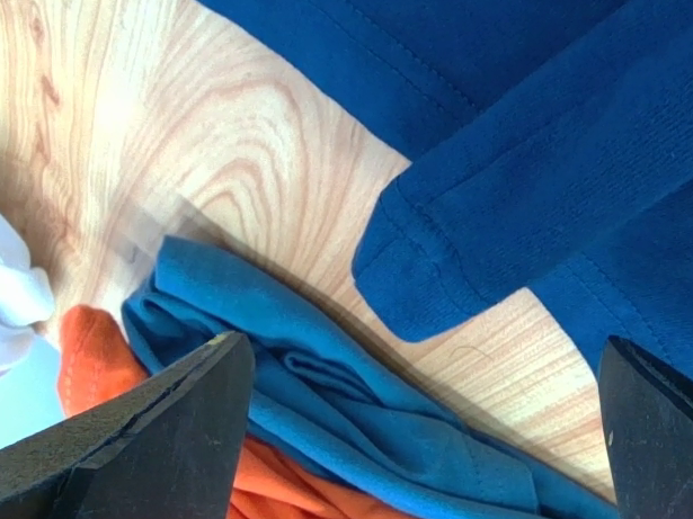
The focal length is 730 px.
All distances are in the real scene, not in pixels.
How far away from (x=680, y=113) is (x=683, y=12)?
0.63 inches

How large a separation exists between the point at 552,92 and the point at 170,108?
0.117 meters

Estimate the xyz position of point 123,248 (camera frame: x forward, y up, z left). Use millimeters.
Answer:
(274, 4, 79)

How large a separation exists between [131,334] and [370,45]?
12.5cm

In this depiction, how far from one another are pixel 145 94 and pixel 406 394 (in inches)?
4.59

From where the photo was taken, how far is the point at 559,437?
0.716 feet

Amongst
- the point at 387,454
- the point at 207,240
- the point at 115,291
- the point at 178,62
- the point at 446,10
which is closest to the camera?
the point at 446,10

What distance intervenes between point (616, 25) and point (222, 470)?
103mm

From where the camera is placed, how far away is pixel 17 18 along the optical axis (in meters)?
0.218

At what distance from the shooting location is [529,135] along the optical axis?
0.134 m

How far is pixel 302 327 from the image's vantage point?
227mm

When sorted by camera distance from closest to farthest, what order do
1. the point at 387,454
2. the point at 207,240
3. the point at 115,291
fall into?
the point at 387,454
the point at 207,240
the point at 115,291

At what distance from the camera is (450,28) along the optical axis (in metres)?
0.148

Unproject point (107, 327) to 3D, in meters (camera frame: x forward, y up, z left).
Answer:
(0.235, -0.021, 0.073)

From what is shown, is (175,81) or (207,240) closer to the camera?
(175,81)

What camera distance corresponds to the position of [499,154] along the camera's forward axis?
0.137m

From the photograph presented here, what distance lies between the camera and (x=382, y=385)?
0.744ft

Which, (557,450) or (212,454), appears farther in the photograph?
(557,450)

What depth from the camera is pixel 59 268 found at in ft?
1.022

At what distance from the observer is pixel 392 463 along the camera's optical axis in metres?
0.219

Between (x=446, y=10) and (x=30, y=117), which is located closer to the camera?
(x=446, y=10)

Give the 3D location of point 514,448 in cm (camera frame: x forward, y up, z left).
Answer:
(23.2, -6.1, -5.5)

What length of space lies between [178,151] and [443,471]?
123 mm
